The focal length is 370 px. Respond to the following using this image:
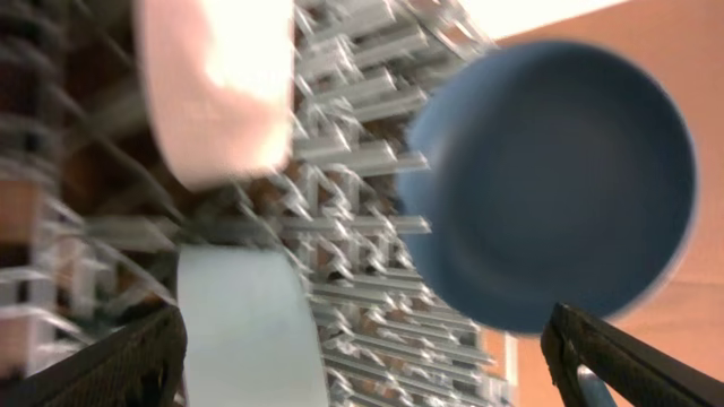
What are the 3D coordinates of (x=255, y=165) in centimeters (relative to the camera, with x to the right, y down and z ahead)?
(-4.9, -1.7, 17.5)

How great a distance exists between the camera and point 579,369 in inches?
3.24

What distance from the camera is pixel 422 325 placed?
41.9 centimetres

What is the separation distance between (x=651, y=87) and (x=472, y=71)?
0.116m

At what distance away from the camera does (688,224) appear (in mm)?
183

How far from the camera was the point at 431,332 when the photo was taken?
38.1 centimetres

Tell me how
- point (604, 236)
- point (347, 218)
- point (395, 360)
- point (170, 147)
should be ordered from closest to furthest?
point (170, 147) → point (604, 236) → point (347, 218) → point (395, 360)

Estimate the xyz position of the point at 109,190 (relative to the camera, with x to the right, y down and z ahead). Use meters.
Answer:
(-0.136, -0.006, 0.199)

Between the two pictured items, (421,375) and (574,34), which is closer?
(421,375)

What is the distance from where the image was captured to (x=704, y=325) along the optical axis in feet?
1.543

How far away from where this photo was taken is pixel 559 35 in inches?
23.53

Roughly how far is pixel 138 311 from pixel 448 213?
0.799 feet

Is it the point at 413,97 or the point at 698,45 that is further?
the point at 698,45

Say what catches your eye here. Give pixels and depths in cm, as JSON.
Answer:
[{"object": "white bowl", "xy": [215, 78], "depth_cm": 14.0}, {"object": "dark blue bowl", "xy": [556, 180], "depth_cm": 27.2}, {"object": "light blue bowl", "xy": [244, 328], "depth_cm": 14.8}]

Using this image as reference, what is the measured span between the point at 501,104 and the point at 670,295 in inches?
16.67

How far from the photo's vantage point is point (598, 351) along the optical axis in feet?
0.245

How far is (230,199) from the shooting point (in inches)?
10.06

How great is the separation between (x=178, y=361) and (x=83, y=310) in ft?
0.433
